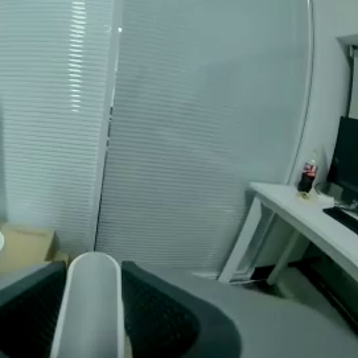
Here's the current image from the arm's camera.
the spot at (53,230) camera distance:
34.4 in
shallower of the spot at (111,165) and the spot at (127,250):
The spot at (111,165)
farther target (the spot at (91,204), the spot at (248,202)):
The spot at (248,202)
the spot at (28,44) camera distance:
22.3 in
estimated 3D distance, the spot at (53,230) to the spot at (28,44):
36.5 in
